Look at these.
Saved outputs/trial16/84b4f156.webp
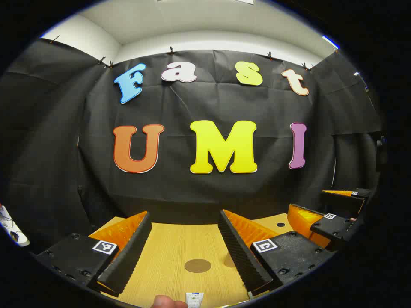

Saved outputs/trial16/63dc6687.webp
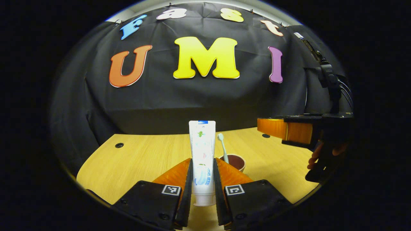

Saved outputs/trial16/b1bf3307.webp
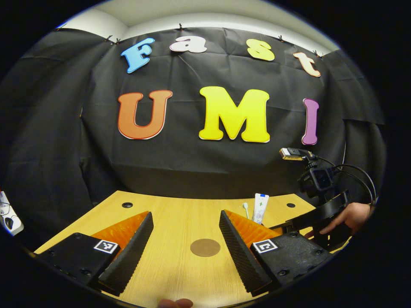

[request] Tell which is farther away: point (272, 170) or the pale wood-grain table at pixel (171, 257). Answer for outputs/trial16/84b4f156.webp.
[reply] point (272, 170)
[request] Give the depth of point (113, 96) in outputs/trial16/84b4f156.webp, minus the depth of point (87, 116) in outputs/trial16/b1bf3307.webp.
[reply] 129 millimetres
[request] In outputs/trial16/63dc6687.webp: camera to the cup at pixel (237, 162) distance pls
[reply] roughly 228 millimetres
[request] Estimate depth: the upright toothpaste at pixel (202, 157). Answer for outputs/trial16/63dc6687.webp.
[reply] roughly 126 millimetres
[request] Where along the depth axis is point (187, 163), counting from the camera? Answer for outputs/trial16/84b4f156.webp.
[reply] roughly 620 millimetres
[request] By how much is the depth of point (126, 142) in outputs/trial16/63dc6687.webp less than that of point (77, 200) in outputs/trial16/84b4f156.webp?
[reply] 79 millimetres
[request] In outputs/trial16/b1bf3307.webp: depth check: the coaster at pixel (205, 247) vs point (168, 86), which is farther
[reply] point (168, 86)
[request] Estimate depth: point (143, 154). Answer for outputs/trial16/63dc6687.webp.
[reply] roughly 331 millimetres
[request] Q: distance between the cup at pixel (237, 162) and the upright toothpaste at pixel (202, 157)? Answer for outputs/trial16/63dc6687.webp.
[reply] roughly 148 millimetres
